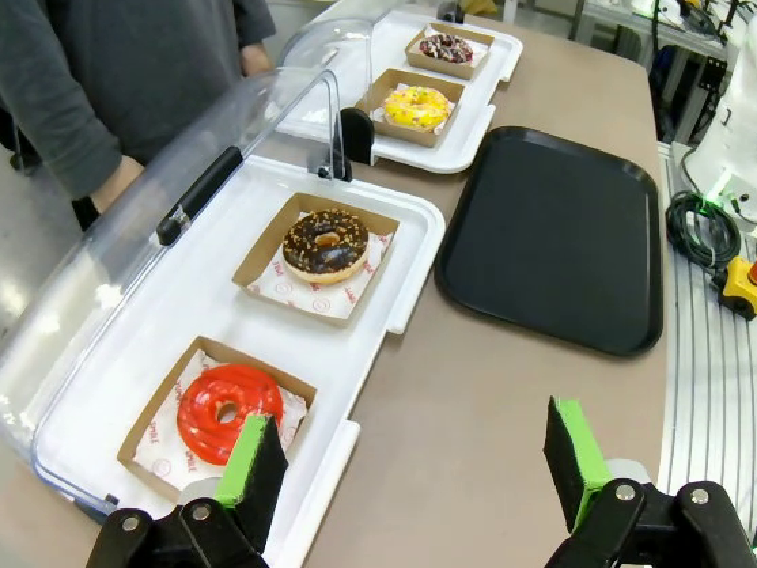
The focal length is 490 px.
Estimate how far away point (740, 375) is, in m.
0.606
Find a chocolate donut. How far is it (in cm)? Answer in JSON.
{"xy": [442, 46], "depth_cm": 79.1}
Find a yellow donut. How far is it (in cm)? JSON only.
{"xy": [420, 108], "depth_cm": 67.4}
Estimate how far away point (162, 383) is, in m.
0.411
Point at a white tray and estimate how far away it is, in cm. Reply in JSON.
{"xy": [188, 298], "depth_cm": 49.9}
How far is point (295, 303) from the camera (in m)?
0.494
